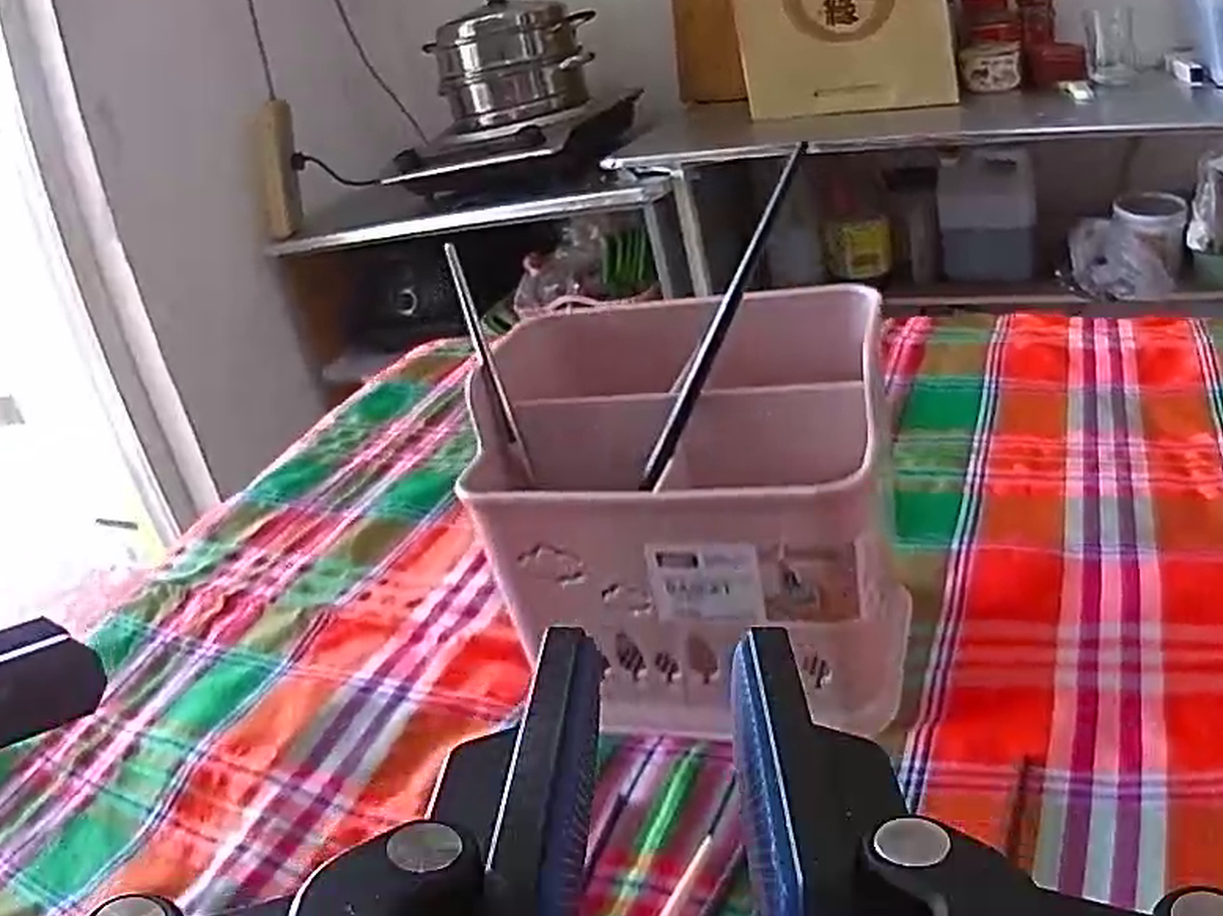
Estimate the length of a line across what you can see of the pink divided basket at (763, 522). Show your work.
Actual size ≈ 17.0 cm
Edges: (660, 302), (701, 733)
Apparent size = √((701 − 660)² + (733 − 302)²) = 433 px
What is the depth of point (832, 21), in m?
1.29
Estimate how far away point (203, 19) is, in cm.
137.7
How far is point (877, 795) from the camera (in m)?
0.09
